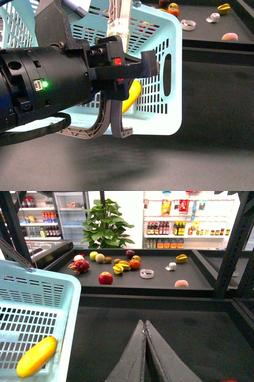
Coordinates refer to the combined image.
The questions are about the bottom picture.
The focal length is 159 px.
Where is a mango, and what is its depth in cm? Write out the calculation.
Location: (36, 355)
Edges: (29, 349), (44, 365)
Size in the image = √((44 − 29)² + (365 − 349)²) = 22 px
Actual size ≈ 5.7 cm
Depth = focal length × actual size ÷ size in the image = 159 × 5.7 ÷ 22 = 41.2 cm
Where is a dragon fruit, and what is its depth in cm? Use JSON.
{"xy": [79, 265], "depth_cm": 119.6}
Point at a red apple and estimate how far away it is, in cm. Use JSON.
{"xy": [106, 277], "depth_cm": 102.5}
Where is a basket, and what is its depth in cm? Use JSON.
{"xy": [35, 294], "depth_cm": 45.8}
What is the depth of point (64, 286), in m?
0.43
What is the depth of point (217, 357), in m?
0.57
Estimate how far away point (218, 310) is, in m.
0.78
